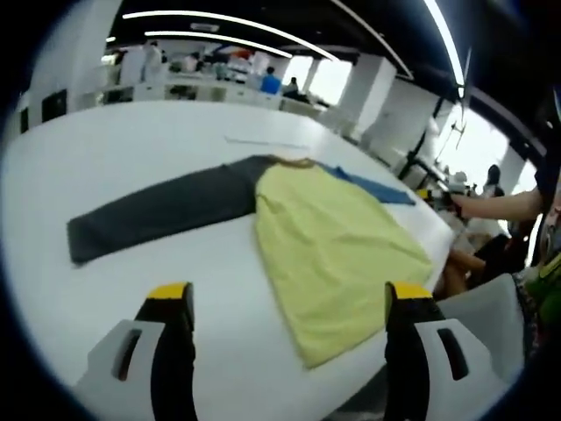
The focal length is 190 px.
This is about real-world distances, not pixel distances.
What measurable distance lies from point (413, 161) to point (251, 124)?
87.2cm

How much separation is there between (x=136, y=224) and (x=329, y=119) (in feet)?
9.277

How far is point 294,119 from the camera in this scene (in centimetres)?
101.5

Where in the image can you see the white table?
(131, 149)

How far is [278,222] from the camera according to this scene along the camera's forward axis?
26.4 cm

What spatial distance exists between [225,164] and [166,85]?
206.8 cm

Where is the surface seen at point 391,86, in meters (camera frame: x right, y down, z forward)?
(2.767, -3.193, 3.653)

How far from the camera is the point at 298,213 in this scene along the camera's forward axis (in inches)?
11.90

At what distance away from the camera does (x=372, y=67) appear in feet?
10.213

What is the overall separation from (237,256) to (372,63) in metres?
4.886

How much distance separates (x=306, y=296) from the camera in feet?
0.632

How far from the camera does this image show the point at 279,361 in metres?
0.126

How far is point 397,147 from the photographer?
12.708 ft

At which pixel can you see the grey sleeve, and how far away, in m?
(162, 210), 0.217 m

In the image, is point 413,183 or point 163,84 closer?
point 163,84

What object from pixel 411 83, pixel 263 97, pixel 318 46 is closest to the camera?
pixel 263 97

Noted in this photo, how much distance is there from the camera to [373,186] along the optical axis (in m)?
0.551

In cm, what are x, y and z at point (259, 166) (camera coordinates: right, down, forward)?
(-6.3, -8.6, 39.5)

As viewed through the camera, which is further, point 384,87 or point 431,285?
point 384,87

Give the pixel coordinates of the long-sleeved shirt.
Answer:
(337,241)
